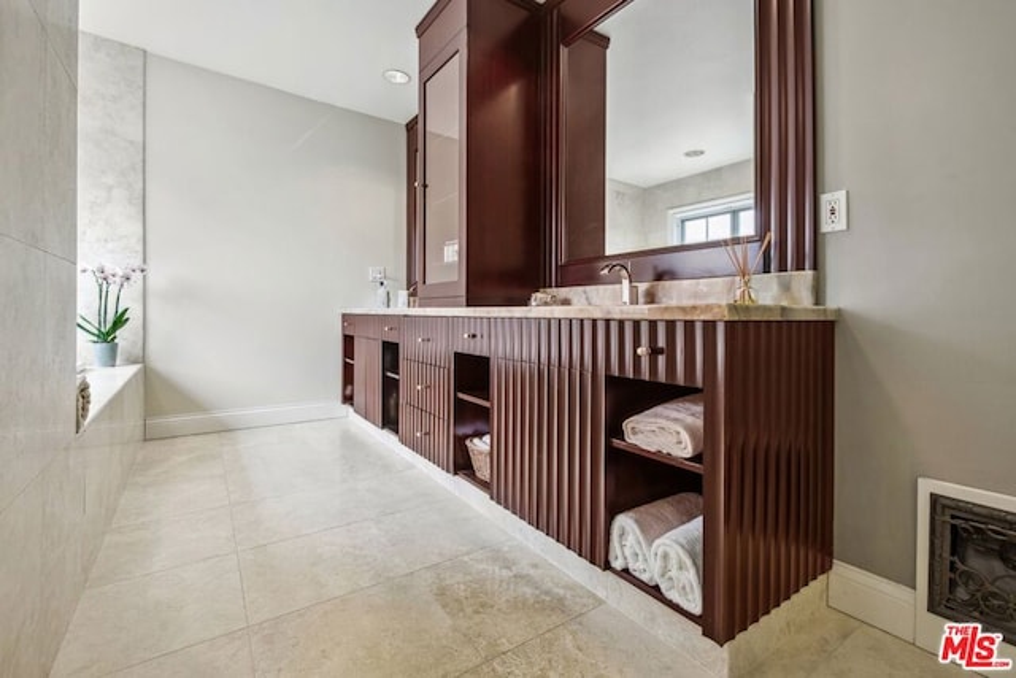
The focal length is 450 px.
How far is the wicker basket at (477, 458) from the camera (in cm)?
193.6
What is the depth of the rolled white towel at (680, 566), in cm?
111.2
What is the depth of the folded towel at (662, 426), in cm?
116.0
